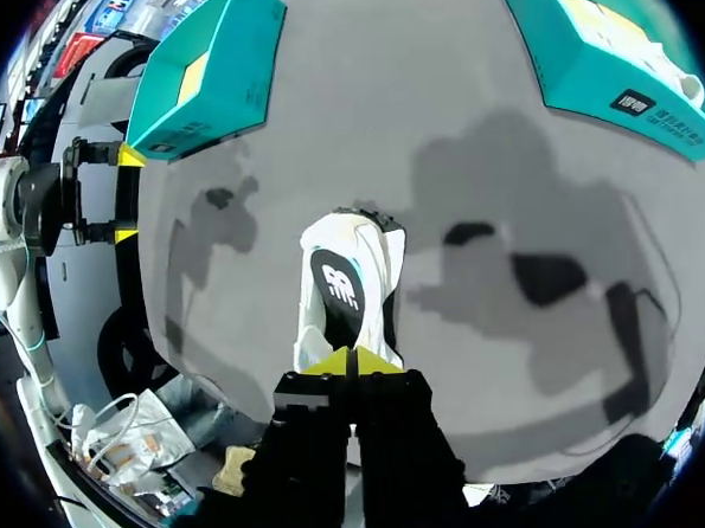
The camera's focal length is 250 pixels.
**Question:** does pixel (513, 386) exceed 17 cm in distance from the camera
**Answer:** yes

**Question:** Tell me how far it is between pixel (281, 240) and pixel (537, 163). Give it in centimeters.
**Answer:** 35.8 cm

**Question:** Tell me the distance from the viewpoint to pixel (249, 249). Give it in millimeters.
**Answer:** 391 mm

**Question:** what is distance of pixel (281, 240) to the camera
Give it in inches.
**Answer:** 14.2 in

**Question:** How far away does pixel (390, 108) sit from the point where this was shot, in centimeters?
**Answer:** 27.0 cm

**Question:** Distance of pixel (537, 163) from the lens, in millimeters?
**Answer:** 213 mm

